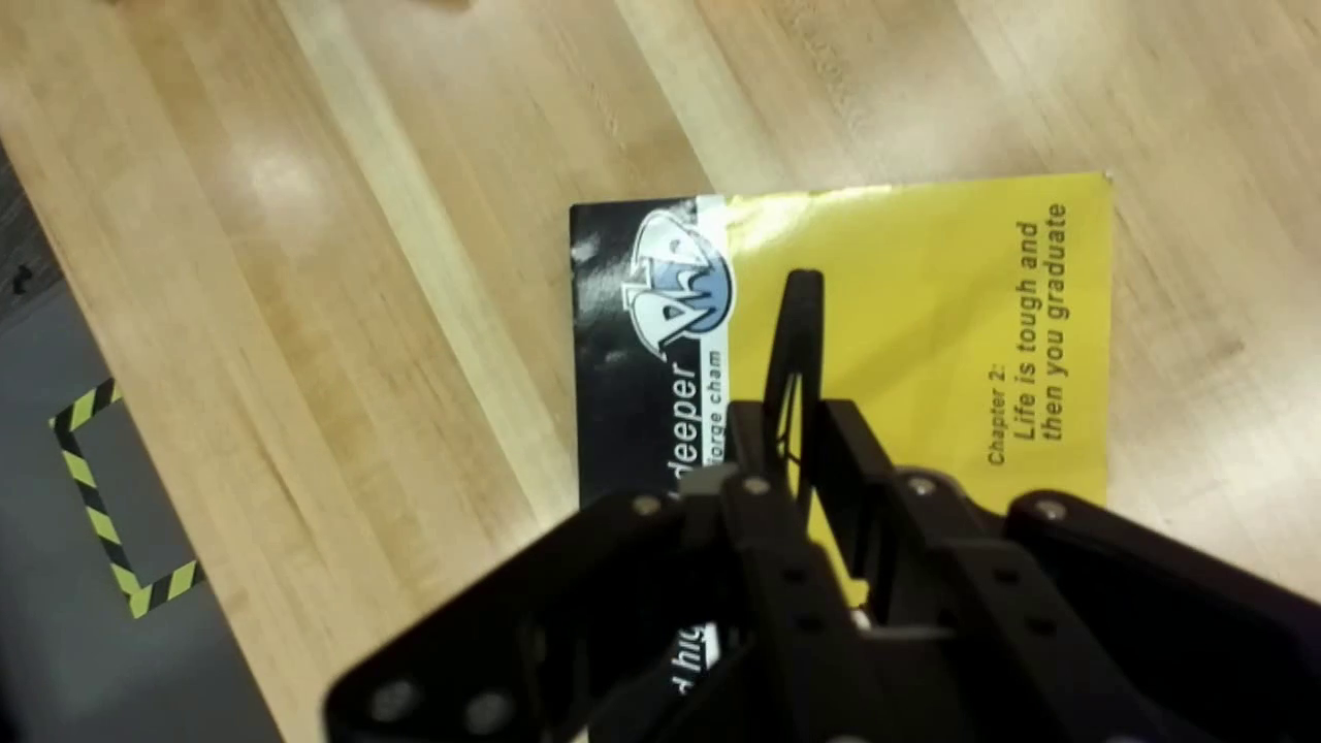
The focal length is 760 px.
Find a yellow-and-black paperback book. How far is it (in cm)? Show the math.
Pixel: (965, 264)
Opposite edges: (576, 360), (1109, 340)
Span in pixels = √((1109 − 576)² + (360 − 340)²) = 533 px
True span ≈ 19.1 cm
Depth = focal length × true span ÷ span in pixels = 760 × 19.1 ÷ 533 = 27.2 cm
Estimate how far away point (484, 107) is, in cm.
31.8
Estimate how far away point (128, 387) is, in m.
0.380
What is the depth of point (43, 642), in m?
1.752
